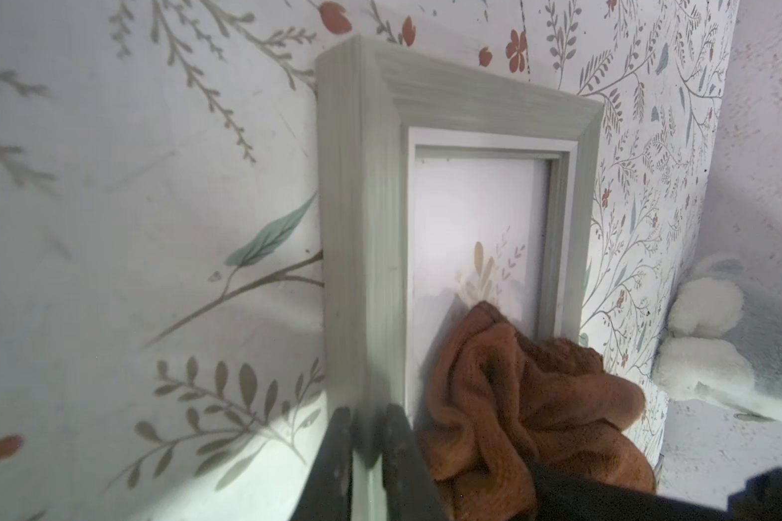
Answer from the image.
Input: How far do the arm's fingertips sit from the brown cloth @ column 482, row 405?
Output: Something like 4.7 centimeters.
